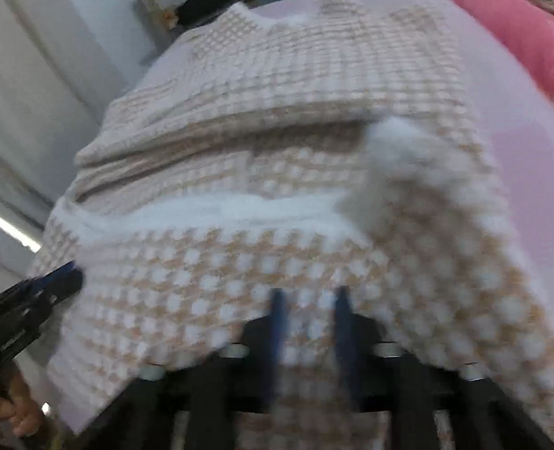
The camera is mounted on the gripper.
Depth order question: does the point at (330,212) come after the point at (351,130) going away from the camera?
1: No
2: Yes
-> 1
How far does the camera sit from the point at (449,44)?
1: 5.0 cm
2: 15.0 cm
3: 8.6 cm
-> 2
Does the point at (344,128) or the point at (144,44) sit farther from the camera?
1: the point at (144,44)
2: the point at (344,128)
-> 1
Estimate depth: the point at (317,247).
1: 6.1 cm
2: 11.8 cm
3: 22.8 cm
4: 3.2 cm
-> 2
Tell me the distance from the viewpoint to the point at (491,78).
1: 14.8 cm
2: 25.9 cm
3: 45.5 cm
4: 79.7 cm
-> 1
